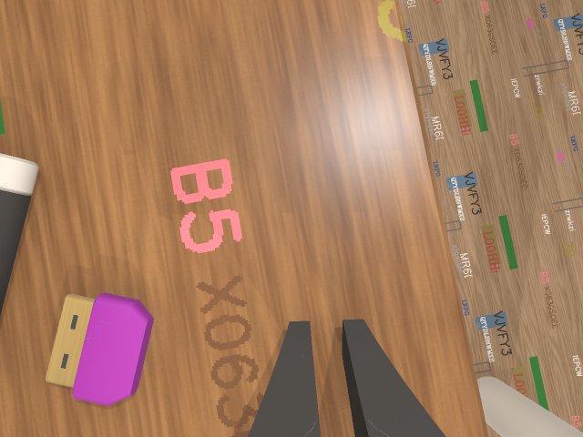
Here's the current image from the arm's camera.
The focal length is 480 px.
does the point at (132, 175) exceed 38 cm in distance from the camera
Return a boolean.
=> false
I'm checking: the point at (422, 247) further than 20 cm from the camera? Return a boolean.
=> false
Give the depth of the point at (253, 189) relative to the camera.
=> It's about 16.3 cm away.
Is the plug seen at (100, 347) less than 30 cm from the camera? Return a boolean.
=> true
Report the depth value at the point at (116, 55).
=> Approximately 16.7 cm.
